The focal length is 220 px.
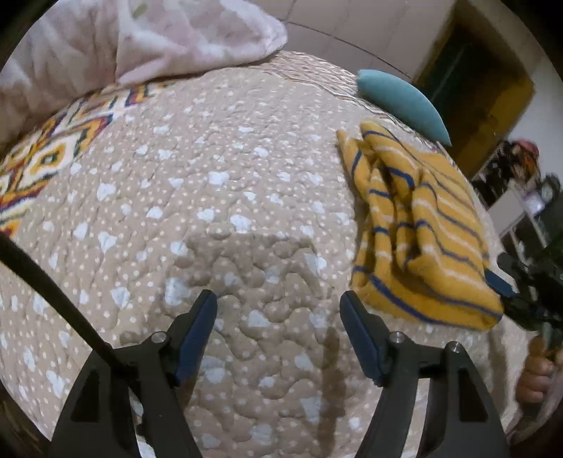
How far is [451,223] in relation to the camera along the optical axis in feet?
0.535

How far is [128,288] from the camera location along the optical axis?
10.4 cm

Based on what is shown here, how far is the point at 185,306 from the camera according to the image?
11.3cm

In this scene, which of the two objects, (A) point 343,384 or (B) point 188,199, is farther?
(B) point 188,199

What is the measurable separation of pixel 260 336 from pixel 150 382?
7.8 centimetres

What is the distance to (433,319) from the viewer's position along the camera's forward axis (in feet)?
0.470

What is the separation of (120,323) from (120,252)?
0.047m

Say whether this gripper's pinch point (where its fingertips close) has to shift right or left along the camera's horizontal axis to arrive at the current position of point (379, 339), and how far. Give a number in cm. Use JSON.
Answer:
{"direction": "right", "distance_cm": 4.0}

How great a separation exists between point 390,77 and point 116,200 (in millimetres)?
943

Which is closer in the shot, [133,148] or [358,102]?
[133,148]

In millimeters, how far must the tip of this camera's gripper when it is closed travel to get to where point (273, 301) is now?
8

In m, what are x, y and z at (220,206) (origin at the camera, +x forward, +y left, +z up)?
(0.162, 0.045, 0.023)

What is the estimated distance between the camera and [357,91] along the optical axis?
28.17 inches

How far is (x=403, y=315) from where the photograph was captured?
0.148 metres

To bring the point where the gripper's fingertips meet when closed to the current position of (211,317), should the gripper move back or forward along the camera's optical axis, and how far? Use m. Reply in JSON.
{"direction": "back", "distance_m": 0.034}

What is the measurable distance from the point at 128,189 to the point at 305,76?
0.702m

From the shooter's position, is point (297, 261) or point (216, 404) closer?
point (216, 404)

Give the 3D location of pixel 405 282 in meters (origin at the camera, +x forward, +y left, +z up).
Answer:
(0.147, -0.100, -0.036)

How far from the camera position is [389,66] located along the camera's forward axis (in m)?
1.442

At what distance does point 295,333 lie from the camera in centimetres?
12.5

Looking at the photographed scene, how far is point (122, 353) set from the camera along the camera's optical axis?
2.26 inches

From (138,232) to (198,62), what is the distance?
41.2 cm

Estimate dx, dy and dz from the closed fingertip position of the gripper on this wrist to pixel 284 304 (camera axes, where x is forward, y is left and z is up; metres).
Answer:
(0.004, -0.004, -0.009)

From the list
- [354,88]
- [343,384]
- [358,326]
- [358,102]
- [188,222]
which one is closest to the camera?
[358,326]

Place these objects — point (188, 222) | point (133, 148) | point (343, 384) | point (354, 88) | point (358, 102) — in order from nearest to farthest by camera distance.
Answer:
1. point (343, 384)
2. point (188, 222)
3. point (133, 148)
4. point (358, 102)
5. point (354, 88)

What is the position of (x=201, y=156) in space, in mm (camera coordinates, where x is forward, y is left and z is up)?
(189, 75, 77)

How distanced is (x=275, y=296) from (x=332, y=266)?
0.055 metres
